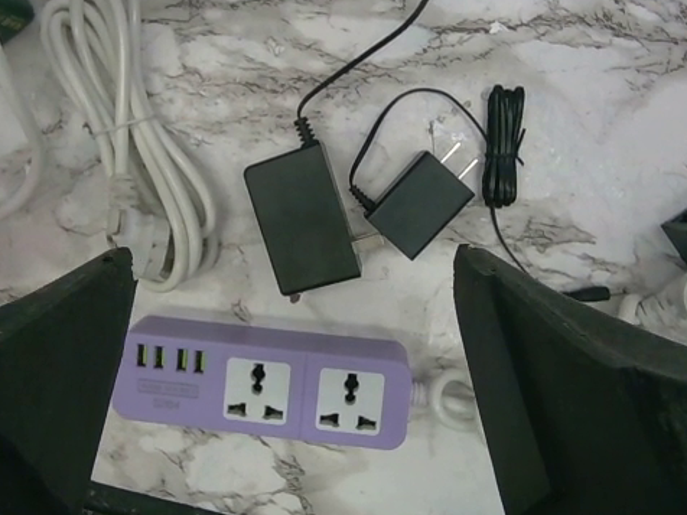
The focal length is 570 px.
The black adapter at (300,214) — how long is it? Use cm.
7.1 cm

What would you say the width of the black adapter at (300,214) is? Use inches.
1.7 in

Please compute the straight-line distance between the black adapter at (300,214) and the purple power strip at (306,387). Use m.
0.092 m

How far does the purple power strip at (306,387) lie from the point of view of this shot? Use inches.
11.7 in

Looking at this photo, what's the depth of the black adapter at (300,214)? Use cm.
29.2 cm

